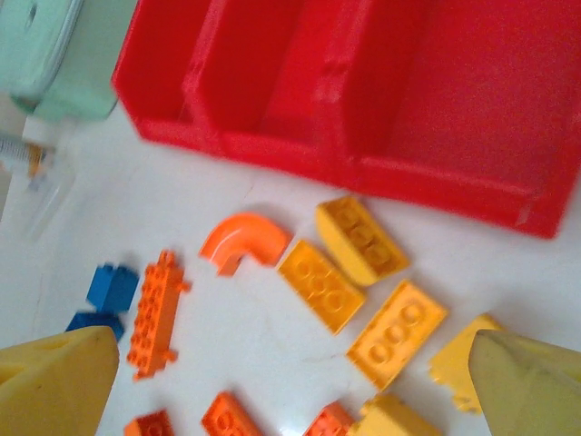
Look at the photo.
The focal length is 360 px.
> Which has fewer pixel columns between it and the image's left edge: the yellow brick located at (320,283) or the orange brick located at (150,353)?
the orange brick
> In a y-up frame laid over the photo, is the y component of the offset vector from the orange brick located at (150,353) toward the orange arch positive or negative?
positive
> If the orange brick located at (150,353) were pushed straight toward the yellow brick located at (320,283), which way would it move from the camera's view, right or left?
right
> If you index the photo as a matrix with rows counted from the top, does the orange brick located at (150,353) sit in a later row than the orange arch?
yes
